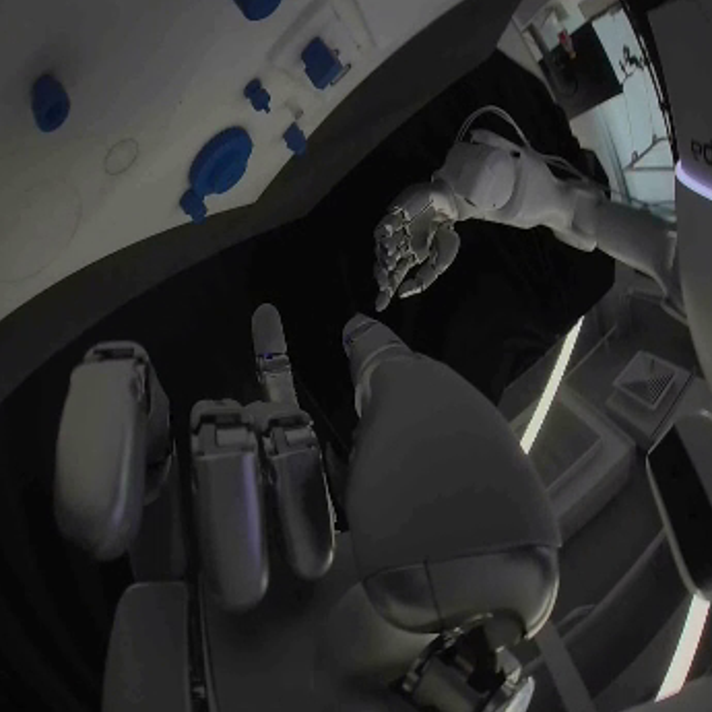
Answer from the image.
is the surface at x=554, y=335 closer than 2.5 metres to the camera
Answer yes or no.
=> Yes
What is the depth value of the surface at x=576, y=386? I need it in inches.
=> ~94.1 inches
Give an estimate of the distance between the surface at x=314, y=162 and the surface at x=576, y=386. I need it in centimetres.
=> ~312.1 centimetres
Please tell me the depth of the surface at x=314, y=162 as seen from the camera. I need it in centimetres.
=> ~42.2 centimetres
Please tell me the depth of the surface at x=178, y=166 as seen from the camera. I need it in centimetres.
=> ~16.8 centimetres
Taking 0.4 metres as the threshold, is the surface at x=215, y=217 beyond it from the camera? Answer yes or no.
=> No
